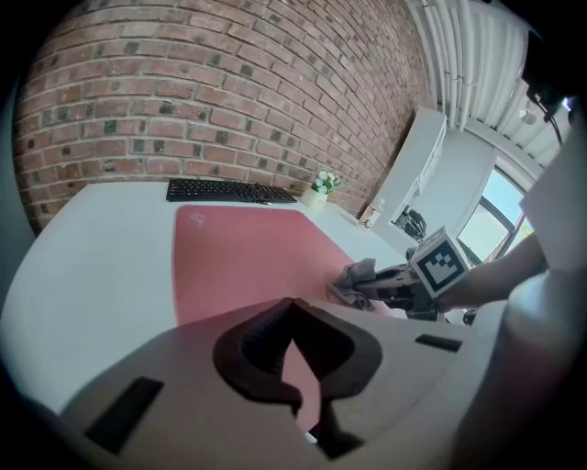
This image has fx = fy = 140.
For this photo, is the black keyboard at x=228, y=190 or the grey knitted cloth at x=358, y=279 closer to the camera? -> grey knitted cloth
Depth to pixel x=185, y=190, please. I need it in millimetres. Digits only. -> 309
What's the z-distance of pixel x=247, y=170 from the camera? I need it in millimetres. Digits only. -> 498
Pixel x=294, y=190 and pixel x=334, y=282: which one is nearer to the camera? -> pixel x=334, y=282
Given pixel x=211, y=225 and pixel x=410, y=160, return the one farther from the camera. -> pixel x=410, y=160
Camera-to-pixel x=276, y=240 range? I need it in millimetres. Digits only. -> 314
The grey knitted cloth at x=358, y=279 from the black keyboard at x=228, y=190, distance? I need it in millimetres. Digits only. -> 423
